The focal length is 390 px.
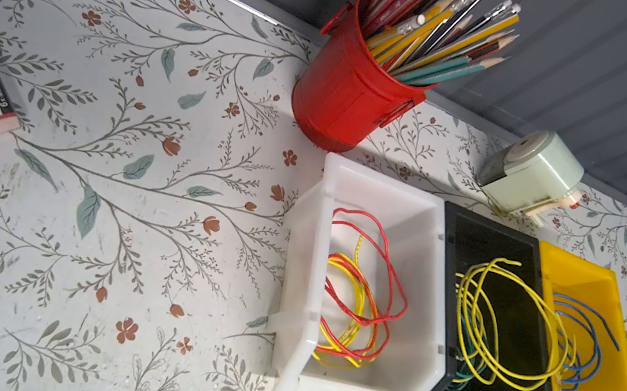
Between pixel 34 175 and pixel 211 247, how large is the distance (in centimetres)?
14.5

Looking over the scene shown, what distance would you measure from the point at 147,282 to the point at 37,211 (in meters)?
0.094

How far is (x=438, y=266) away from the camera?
33.9 cm

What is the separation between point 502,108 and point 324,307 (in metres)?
0.405

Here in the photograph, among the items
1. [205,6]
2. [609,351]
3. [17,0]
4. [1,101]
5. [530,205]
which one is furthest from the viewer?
[530,205]

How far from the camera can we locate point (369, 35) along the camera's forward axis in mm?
335

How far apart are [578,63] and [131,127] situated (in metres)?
0.513

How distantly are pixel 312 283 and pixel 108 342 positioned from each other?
0.154m

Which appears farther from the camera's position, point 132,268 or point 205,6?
point 205,6

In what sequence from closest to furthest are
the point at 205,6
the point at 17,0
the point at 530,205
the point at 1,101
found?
1. the point at 1,101
2. the point at 17,0
3. the point at 205,6
4. the point at 530,205

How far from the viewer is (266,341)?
0.324 metres

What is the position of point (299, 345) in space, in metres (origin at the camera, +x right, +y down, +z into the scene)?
(-0.010, 0.096, 0.262)

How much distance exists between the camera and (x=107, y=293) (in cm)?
27.3

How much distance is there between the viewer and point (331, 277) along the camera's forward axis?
36.7 cm

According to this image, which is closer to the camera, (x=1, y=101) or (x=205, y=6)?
(x=1, y=101)

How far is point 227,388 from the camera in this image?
0.295 meters

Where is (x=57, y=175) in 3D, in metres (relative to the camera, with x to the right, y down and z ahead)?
(-0.198, -0.015, 0.283)

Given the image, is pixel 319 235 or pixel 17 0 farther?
pixel 17 0

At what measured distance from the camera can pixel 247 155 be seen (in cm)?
37.5

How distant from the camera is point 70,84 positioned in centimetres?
31.1

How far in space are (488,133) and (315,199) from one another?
357mm

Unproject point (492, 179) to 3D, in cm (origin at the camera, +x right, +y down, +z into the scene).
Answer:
(21.2, -1.5, 50.9)

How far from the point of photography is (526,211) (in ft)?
1.723
